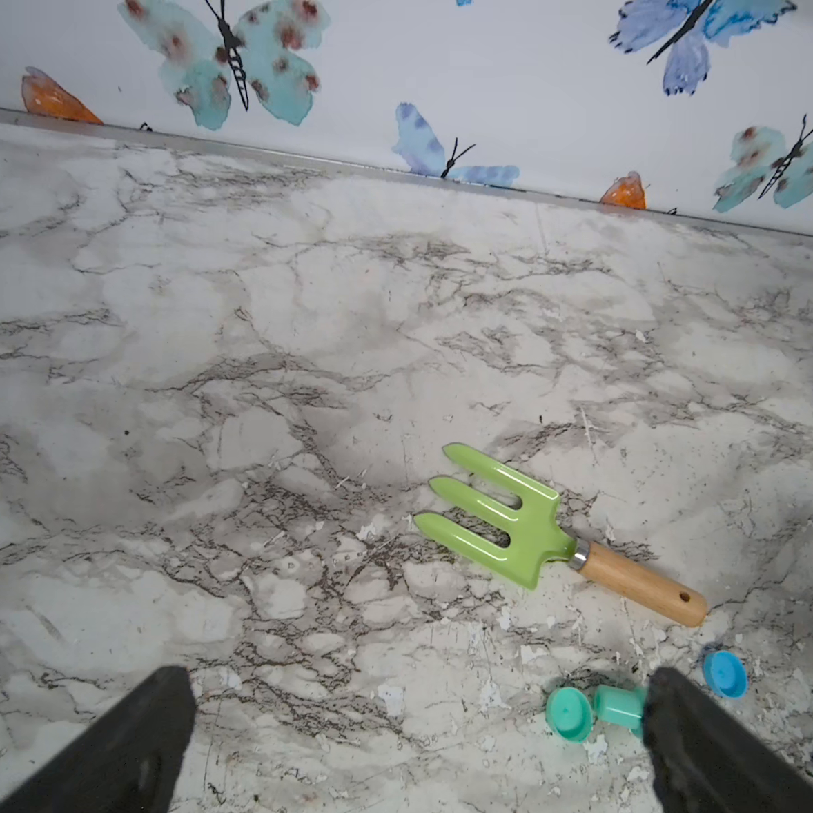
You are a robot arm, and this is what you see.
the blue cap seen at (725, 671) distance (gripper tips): 31.3 cm.
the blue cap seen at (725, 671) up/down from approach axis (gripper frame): Down by 18.7 cm.
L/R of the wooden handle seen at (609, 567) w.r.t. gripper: Right.
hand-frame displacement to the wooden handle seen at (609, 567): Right by 12.7 cm / down by 12.4 cm / forward by 16.3 cm.
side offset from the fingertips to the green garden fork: Right by 8.7 cm.
